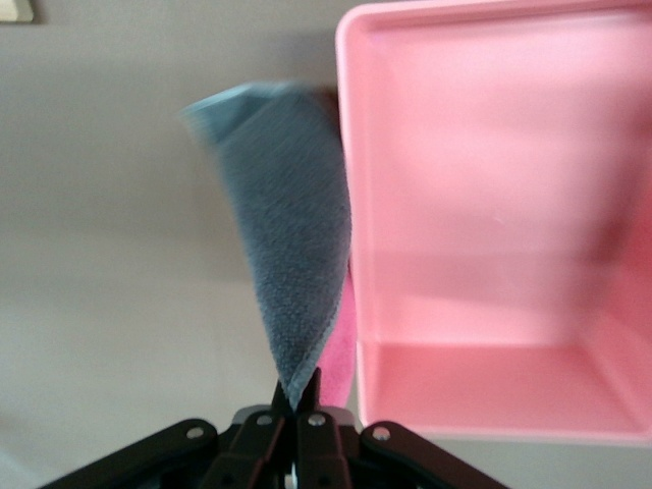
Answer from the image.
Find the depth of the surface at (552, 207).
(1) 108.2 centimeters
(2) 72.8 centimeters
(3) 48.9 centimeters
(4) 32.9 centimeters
4
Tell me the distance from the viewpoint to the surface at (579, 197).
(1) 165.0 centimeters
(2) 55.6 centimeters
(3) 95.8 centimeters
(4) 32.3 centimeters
4
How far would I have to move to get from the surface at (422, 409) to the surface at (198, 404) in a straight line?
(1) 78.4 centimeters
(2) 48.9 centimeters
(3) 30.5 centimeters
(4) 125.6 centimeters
3
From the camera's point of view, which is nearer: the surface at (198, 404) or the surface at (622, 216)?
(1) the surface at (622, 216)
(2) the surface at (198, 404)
1
